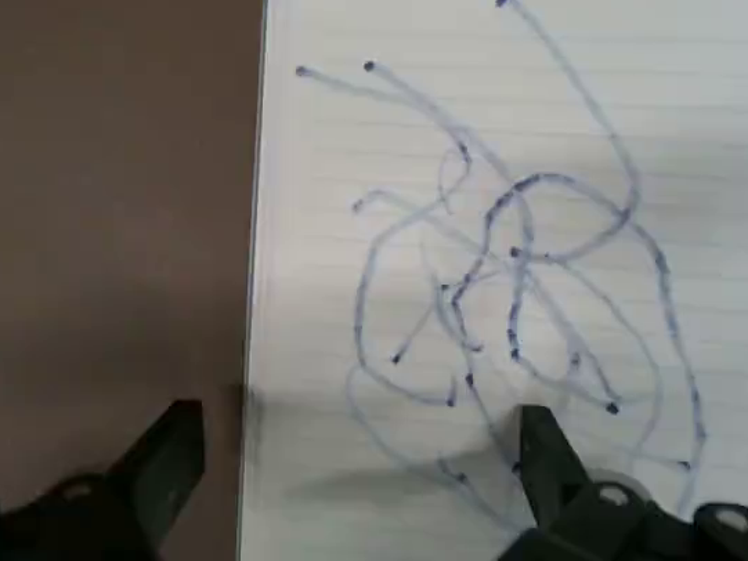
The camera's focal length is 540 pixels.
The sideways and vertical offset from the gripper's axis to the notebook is 5 cm to the right and 7 cm up.
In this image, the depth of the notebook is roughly 14 cm.
